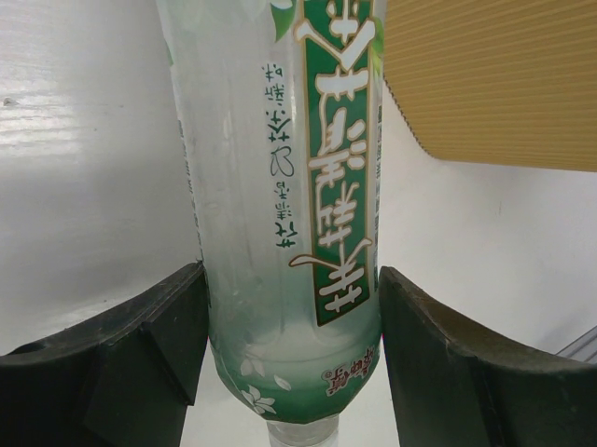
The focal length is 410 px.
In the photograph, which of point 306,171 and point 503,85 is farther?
point 503,85

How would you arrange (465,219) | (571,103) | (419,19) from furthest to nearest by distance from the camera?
(465,219) → (419,19) → (571,103)

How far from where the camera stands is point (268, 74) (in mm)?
89

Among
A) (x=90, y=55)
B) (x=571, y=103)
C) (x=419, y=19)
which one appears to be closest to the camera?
(x=90, y=55)

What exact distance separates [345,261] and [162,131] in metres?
0.140

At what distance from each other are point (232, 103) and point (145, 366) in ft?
0.203

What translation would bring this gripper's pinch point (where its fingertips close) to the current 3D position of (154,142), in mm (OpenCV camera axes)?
(-72, -60, 58)

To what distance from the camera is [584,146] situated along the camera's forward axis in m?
0.225

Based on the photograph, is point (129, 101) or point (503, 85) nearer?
point (129, 101)

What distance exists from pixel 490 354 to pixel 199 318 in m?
0.088

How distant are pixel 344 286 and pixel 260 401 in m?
0.045

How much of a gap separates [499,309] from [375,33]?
1.318 feet

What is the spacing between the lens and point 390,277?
125 mm

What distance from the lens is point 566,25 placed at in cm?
18.0

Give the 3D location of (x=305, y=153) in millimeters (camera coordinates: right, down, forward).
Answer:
(2, -17, 96)

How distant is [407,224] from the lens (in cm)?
32.1

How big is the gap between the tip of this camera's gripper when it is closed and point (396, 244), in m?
0.185

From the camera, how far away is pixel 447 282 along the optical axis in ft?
1.183

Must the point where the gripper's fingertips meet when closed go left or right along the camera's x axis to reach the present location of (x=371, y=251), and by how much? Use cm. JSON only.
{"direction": "right", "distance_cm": 2.3}

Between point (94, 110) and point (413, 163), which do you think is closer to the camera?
point (94, 110)

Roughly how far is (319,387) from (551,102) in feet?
0.652

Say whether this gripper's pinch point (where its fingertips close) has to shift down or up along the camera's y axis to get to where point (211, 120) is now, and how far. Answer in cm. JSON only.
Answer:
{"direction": "up", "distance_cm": 4.3}

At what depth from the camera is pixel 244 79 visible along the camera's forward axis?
0.091m

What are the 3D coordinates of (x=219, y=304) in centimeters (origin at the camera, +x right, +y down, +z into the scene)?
(-2.4, 2.4, 12.2)

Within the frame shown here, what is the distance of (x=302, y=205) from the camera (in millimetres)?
101

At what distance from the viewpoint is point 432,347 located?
81 mm

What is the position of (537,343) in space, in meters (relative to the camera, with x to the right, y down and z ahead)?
(0.292, 0.146, 0.481)
